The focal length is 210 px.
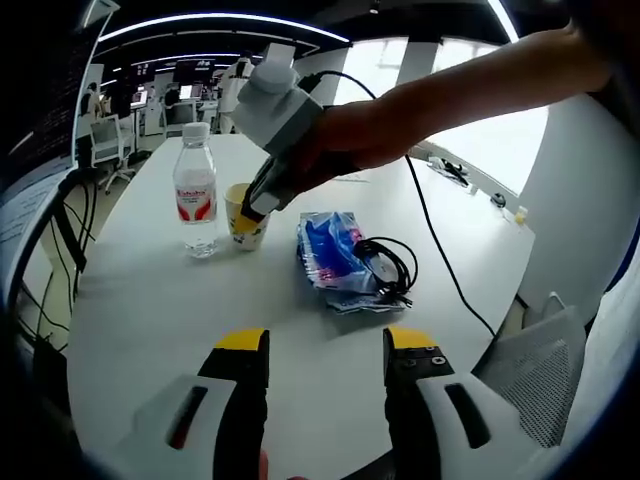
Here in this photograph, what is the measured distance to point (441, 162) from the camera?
5.110 feet

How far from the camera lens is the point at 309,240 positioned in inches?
12.11

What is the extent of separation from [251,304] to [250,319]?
0.81 inches

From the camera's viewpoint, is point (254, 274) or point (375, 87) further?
point (375, 87)

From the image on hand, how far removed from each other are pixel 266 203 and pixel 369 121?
4.85 inches

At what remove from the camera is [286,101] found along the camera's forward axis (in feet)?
0.478

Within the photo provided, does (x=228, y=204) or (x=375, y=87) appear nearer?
(x=228, y=204)

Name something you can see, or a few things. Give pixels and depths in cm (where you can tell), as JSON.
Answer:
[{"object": "coiled black cable", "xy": [388, 265]}, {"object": "black cord", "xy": [436, 240]}, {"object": "yellow paper cup", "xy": [246, 239], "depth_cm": 27.9}, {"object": "blue plastic packet", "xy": [335, 255], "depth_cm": 28.4}, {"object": "white table", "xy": [150, 320]}, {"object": "clear water bottle", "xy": [196, 201]}]

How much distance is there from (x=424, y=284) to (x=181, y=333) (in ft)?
1.172

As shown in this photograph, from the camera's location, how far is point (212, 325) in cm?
19.0

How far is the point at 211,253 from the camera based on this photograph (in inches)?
10.51

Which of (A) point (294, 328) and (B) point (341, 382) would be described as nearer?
(B) point (341, 382)

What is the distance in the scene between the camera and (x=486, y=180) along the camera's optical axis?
1.870 meters

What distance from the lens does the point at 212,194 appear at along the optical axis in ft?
0.717

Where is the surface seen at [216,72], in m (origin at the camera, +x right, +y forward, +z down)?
(-1.648, 2.092, -2.488)

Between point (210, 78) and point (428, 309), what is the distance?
141.71 inches

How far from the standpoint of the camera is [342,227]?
0.342 metres

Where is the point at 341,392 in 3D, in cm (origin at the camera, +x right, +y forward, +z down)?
(1.5, 16.6, 15.1)
